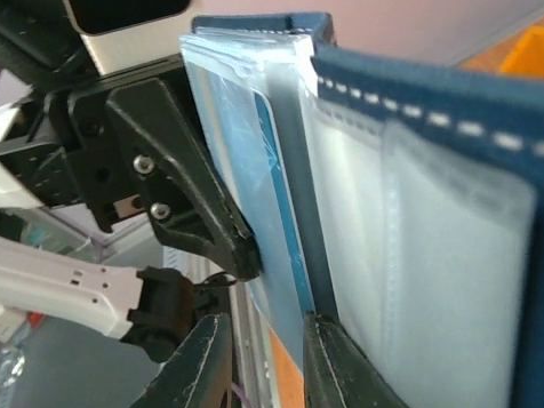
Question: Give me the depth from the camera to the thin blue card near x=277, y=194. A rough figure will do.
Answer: 0.09 m

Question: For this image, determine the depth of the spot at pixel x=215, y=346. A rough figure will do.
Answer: 0.08 m

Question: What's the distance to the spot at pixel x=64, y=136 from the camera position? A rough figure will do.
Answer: 0.17 m

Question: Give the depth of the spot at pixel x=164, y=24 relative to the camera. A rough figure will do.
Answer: 0.16 m

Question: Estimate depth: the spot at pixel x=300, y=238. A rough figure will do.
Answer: 0.09 m

